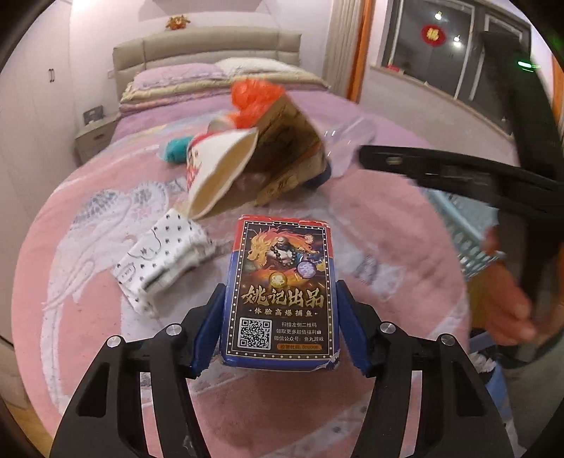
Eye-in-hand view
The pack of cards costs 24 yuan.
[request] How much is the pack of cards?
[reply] 24 yuan
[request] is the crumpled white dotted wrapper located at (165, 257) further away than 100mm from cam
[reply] yep
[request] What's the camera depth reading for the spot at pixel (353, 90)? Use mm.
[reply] 1978mm
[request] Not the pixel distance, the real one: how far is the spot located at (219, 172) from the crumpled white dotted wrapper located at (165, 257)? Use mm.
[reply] 83mm
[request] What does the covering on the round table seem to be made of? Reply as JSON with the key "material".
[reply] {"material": "clear plastic over patterned fabric"}
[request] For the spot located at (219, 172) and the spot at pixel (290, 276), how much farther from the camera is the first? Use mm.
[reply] 62mm
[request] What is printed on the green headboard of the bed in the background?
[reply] The headboard is beige rather than green, and it looks padded with no print on it.
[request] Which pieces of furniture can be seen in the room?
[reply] bed, nightstand, round table
